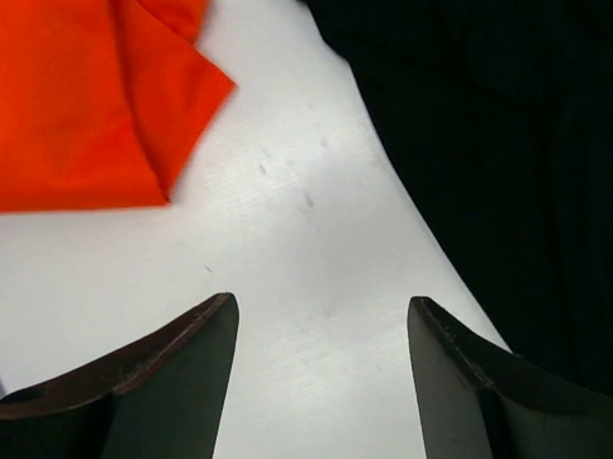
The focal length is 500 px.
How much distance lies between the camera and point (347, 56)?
369mm

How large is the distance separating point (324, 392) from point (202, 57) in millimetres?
275

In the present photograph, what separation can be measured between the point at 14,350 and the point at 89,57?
246 mm

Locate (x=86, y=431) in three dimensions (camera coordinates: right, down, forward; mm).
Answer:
(-28, 26, 64)

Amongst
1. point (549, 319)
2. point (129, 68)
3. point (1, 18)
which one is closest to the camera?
point (1, 18)

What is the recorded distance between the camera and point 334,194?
38.5cm

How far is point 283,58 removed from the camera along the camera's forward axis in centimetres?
37.7

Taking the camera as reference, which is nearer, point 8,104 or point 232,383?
point 8,104

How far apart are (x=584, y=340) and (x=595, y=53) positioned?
22.2 centimetres

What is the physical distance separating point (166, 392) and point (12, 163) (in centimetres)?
27.4

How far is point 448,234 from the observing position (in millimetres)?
381

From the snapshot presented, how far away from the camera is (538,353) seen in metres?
0.39

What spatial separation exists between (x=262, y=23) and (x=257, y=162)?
0.10 meters

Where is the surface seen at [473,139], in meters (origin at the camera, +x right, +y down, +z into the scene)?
(0.126, -0.068, 0.369)

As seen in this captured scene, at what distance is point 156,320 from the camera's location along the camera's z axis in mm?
402

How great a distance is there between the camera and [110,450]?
0.230 feet

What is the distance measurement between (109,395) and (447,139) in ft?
1.11

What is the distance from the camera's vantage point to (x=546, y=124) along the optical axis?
361 millimetres

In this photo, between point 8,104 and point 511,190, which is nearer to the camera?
point 8,104

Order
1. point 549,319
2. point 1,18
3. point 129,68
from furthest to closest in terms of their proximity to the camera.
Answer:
point 549,319 → point 129,68 → point 1,18

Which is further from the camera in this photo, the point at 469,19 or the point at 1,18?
the point at 469,19

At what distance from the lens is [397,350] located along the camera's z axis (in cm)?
39.5

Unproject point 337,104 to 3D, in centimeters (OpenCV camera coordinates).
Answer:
(2.4, -9.5, 37.8)
